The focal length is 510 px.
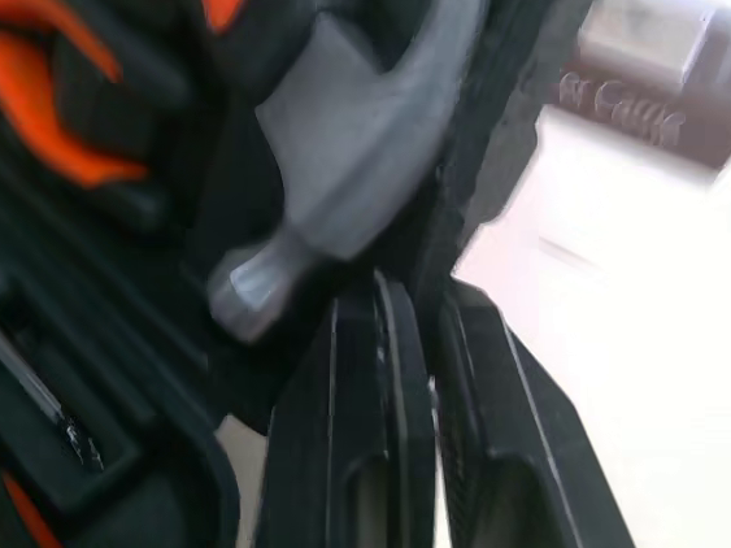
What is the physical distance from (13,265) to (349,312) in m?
0.121

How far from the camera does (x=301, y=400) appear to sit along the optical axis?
0.065 metres

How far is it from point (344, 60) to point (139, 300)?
0.273 feet

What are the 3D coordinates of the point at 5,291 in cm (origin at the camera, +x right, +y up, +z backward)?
(-10.1, -0.5, -14.3)

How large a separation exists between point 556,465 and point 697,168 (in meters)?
0.307

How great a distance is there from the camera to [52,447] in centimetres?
12.4

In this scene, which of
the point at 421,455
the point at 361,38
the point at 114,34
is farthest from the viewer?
the point at 114,34

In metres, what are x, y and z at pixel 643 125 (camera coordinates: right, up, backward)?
(0.166, 0.089, -0.300)

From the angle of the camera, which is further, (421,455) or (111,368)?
(111,368)

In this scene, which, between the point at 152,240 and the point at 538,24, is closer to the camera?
the point at 538,24

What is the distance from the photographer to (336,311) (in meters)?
0.076

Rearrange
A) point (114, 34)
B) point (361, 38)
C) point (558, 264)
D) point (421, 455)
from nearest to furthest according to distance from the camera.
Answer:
point (421, 455) < point (361, 38) < point (114, 34) < point (558, 264)

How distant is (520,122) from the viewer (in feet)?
0.244

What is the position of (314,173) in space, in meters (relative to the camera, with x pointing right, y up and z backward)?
(-0.009, 0.017, -0.086)

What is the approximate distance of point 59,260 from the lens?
14.3 cm

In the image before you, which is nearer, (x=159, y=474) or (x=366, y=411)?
(x=366, y=411)

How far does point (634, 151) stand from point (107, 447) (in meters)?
0.336

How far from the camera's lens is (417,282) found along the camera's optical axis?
0.079m

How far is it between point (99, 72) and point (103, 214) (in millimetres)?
38

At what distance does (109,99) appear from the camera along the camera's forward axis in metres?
0.123

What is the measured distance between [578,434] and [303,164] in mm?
59

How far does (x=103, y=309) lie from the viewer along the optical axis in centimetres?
13.6

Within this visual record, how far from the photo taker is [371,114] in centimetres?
7.8
